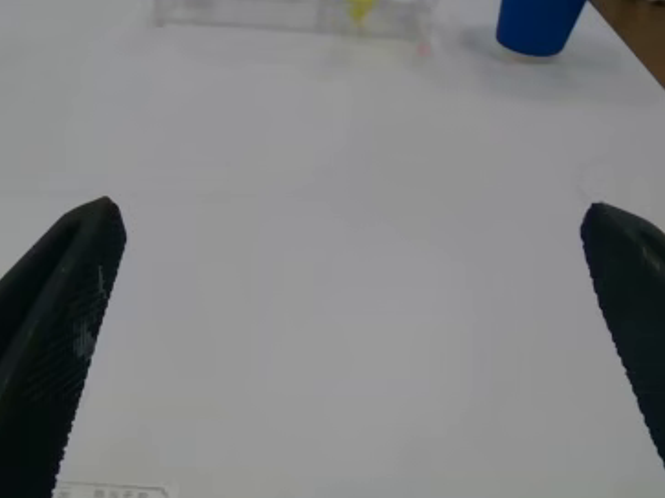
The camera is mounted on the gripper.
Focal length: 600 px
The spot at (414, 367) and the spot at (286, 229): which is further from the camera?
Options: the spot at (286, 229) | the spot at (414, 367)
the spot at (286, 229)
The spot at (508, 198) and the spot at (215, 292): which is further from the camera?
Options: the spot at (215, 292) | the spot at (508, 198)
the spot at (508, 198)
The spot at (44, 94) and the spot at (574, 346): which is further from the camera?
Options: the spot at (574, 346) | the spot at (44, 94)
the spot at (44, 94)
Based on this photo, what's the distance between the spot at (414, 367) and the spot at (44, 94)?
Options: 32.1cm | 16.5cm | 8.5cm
32.1cm
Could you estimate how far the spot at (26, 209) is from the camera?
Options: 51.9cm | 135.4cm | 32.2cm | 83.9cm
32.2cm
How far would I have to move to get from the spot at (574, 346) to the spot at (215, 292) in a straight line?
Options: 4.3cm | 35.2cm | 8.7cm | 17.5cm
17.5cm
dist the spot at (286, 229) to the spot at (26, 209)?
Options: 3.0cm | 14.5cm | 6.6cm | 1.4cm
14.5cm
